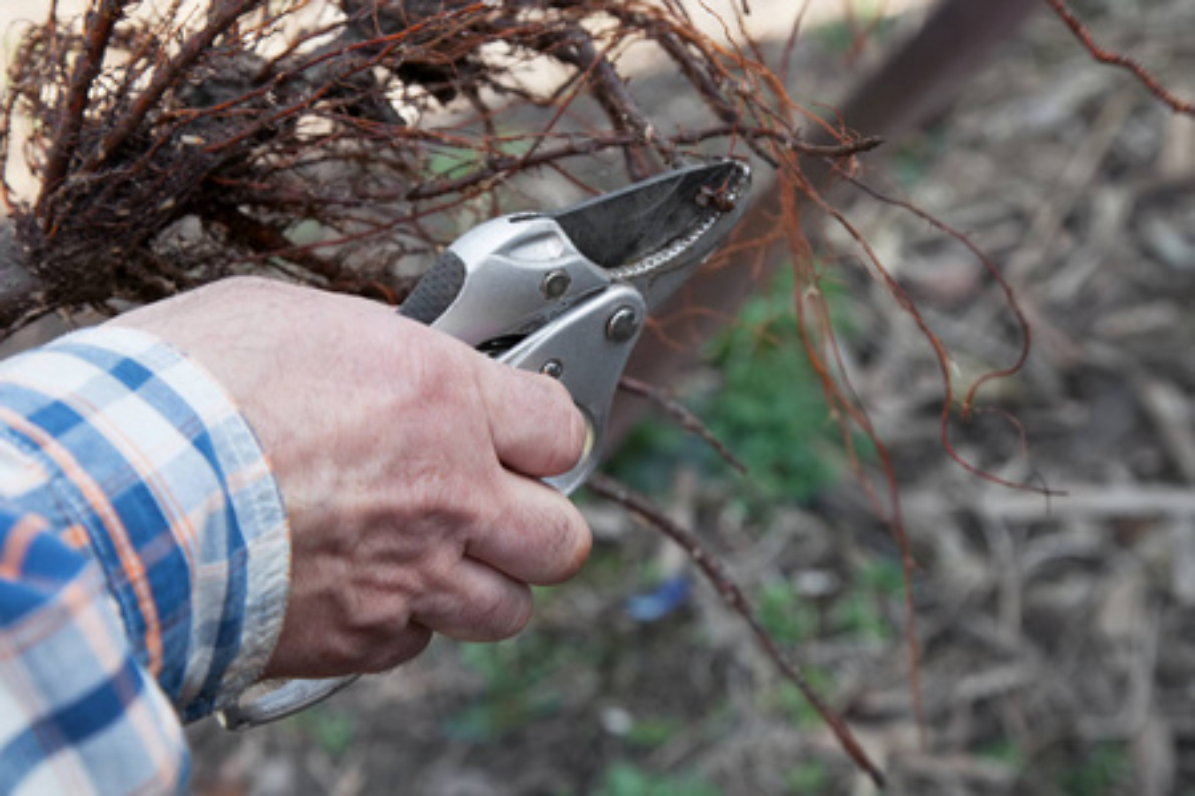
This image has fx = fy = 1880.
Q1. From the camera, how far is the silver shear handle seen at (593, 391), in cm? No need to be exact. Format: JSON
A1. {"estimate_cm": 51}

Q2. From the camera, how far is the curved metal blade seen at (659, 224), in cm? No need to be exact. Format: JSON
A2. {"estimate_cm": 50}

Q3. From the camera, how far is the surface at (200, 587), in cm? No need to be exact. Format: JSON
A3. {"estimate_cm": 41}

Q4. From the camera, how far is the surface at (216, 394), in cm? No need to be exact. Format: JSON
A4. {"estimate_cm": 41}

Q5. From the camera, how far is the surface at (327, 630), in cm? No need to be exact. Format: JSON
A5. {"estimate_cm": 45}

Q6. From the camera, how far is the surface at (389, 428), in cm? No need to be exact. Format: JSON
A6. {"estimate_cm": 44}

